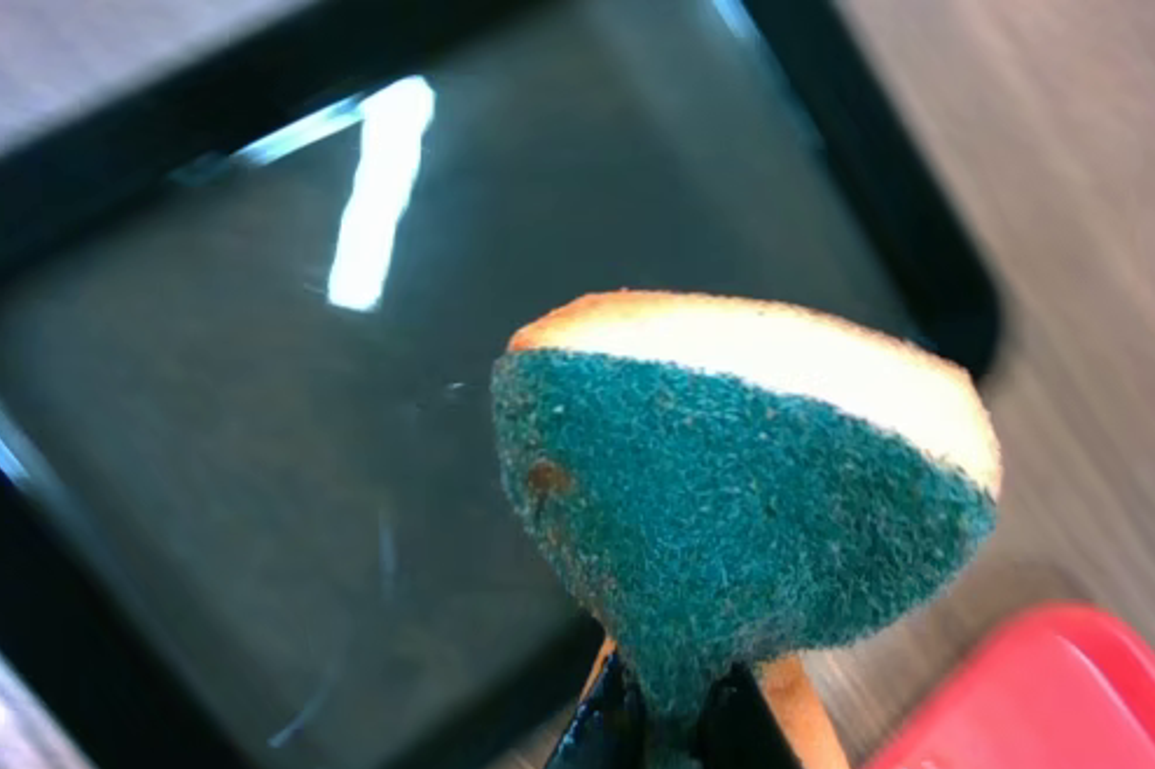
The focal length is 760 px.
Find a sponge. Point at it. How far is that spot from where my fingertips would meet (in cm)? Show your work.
Where the fingertips would meet: pixel (671, 691), depth ≈ 9.5 cm
Sponge: pixel (749, 447), depth ≈ 7.4 cm
Ahead = object depth − fingertip depth = 7.4 − 9.5 = -2.1 cm
Right of the fingertips ≈ 0.8 cm
Down from the fingertips ≈ -3.1 cm
Straight-line distance = √(ahead² + right² + down²) = √((-2.1)² + 0.8² + (-3.1)²) = 3.8 cm
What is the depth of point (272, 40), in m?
0.199
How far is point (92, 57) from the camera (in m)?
0.206
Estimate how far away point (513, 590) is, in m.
0.233
